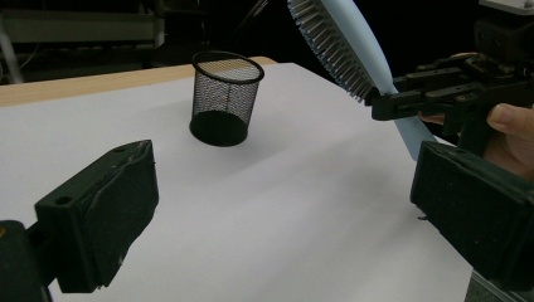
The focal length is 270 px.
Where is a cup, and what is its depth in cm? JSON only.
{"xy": [214, 125], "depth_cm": 34.7}
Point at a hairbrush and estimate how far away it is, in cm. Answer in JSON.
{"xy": [334, 28], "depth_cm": 21.1}
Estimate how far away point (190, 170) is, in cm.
32.0
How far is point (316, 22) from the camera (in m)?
0.213
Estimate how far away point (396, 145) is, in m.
0.493
